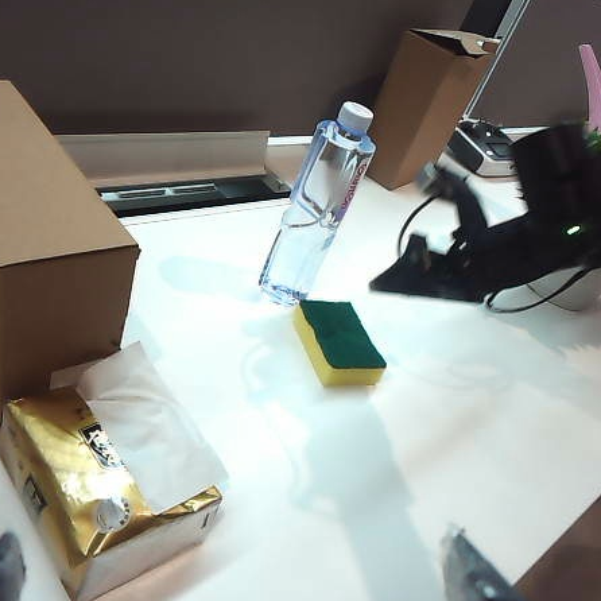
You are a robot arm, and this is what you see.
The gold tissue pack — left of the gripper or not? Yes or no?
Yes
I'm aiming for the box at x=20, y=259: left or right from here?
Left
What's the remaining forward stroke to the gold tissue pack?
7.9 inches
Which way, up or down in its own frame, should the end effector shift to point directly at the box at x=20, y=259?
Down
